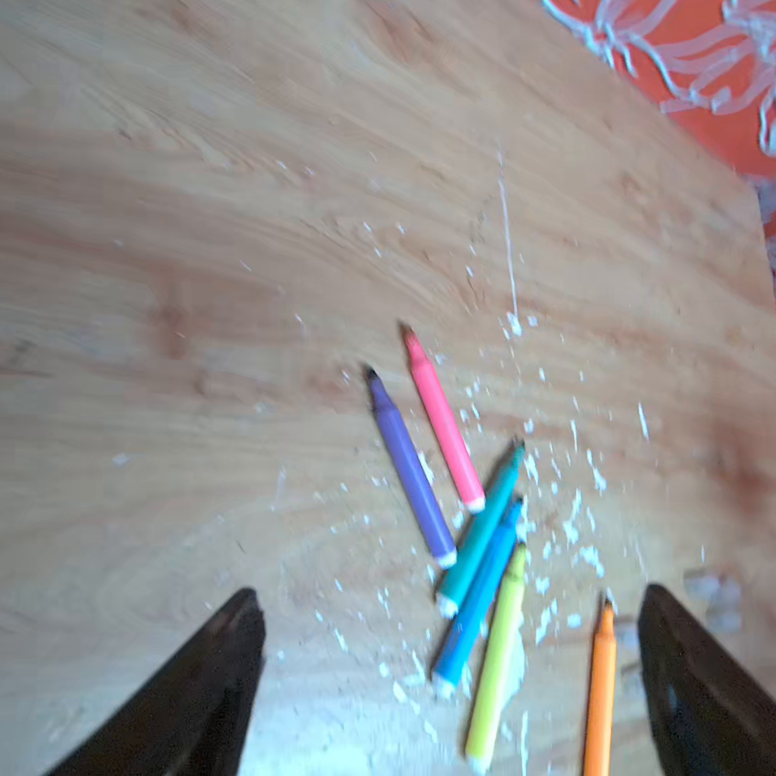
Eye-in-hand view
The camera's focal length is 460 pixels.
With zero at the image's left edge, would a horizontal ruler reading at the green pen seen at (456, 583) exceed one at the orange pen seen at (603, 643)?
no
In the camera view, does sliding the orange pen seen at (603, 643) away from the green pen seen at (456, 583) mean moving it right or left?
right
